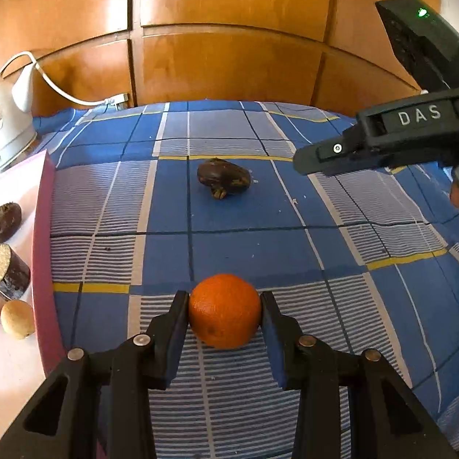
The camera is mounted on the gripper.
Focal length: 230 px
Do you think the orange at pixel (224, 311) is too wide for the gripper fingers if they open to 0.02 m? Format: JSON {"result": true}
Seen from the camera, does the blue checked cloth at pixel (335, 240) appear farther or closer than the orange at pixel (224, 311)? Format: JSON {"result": "farther"}
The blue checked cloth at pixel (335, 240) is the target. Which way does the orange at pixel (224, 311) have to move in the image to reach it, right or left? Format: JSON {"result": "right"}
